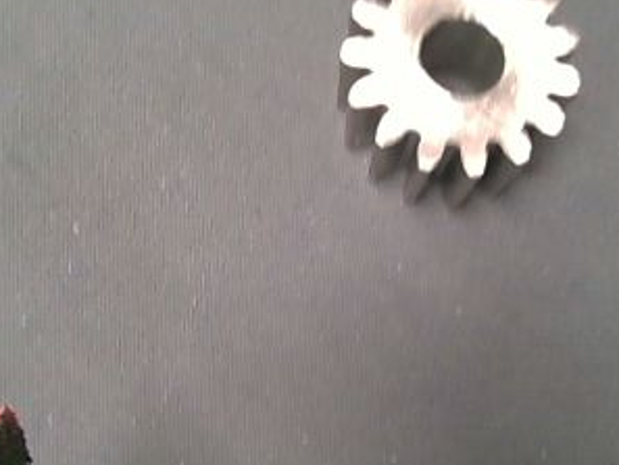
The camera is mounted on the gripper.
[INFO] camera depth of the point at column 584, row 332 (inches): 6.0
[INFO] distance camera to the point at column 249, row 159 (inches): 6.3
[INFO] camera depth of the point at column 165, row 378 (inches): 5.9
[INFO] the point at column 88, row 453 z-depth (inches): 5.8
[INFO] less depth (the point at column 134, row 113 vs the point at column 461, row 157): point at column 461, row 157
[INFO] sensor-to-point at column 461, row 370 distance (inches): 5.9
